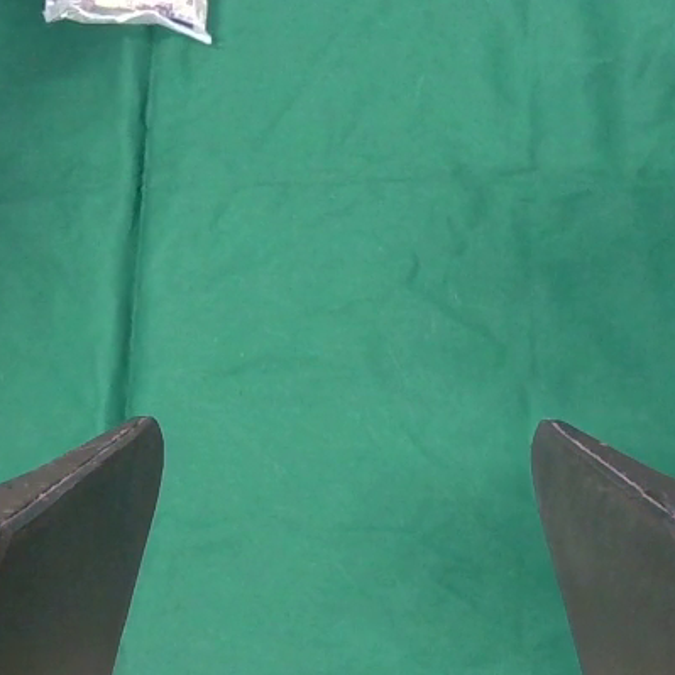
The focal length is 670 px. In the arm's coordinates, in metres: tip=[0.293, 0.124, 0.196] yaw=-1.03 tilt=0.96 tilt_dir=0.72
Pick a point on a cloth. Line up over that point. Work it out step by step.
Cloth: pixel (469, 190)
Going straight down, the gripper lands at: (433, 401)
Offset right in the image ≈ 0.018 m
Offset up in the image ≈ 0.108 m
Image right, in the arm's axes = (cos(yaw), sin(yaw)) = (cos(-1.03), sin(-1.03)) = (0.515, -0.857)
Image up, in the arm's axes = (-sin(yaw), cos(yaw)) = (0.857, 0.515)
Move = offset right · image right + offset up · image up = 0.018 · (0.515, -0.857) + 0.108 · (0.857, 0.515) = (0.102, 0.040) m
Goal = tip + move = (0.293, 0.124) + (0.102, 0.040) = (0.395, 0.164) m
Distance to move = √(0.102² + 0.040²) = 0.110 m
Lined up already (within 0.02 m)? 0.110 ≥ 0.02, so no
